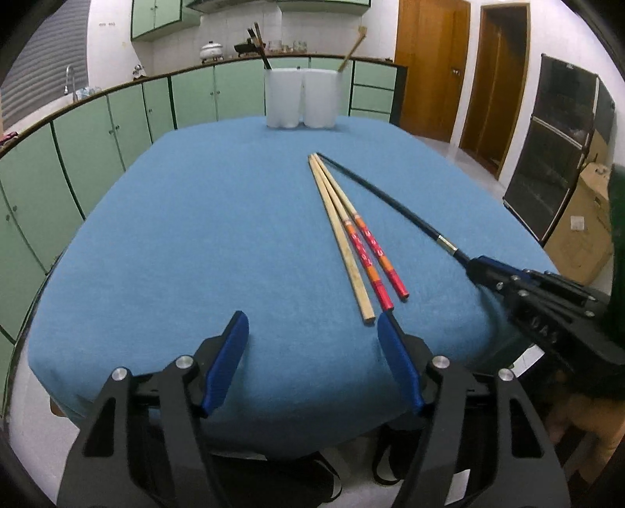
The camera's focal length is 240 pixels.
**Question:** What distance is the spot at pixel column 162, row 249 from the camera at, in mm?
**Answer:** 174 millimetres

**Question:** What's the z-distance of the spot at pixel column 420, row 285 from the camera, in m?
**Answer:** 0.16 metres

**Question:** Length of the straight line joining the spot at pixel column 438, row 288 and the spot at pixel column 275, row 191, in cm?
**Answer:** 18 centimetres

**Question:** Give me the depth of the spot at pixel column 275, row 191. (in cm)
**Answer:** 24 centimetres

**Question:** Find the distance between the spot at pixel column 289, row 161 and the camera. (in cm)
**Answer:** 30 centimetres

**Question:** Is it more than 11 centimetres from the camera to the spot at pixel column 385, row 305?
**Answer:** yes

